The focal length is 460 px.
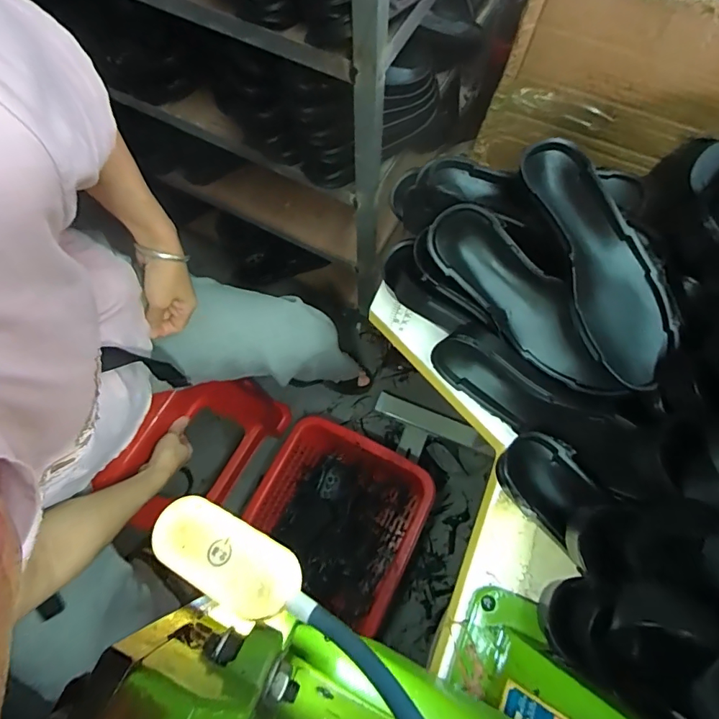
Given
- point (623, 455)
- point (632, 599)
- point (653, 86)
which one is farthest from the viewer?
point (653, 86)

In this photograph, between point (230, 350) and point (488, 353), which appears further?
point (230, 350)

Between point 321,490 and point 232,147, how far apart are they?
31.06 inches

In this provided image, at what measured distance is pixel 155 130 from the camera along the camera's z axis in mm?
859

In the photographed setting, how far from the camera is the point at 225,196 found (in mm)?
1029

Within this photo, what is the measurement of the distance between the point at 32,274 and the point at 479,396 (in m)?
0.42

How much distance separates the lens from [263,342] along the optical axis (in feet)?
2.24

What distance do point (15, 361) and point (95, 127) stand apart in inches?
6.15

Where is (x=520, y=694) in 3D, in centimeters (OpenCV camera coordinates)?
(13.2, 27.2, 38.6)

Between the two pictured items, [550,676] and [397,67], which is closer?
[550,676]

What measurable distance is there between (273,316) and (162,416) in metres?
0.25

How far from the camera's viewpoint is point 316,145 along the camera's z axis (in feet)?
2.19

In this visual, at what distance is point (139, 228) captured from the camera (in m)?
0.47

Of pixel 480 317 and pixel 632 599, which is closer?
pixel 632 599

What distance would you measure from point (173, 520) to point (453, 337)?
1.047 feet

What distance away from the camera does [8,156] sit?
6.15 inches

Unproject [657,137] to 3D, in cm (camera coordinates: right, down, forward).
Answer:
(33.7, -25.2, 50.8)

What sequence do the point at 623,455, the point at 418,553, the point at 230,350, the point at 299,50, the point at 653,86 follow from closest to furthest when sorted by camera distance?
the point at 623,455, the point at 653,86, the point at 299,50, the point at 230,350, the point at 418,553

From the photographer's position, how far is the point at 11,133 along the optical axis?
156 millimetres

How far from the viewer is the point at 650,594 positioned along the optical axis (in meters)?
0.35

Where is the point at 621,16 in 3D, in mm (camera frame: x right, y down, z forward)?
(257, -337, 435)

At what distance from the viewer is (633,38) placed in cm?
44.6

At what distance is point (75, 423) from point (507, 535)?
0.41 m
